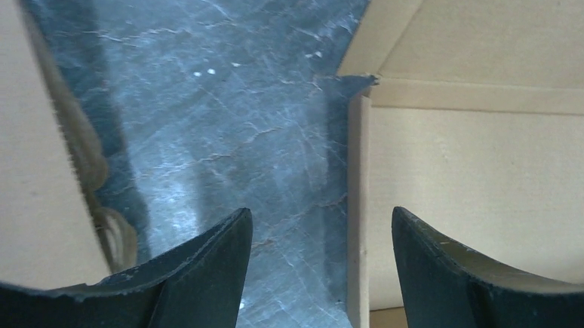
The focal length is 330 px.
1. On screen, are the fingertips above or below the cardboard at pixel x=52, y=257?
above
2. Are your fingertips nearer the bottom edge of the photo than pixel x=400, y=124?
yes
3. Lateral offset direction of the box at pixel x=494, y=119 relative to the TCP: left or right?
right
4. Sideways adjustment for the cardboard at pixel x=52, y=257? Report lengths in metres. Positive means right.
-0.110
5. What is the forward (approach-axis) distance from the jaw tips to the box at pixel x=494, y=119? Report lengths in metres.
0.086
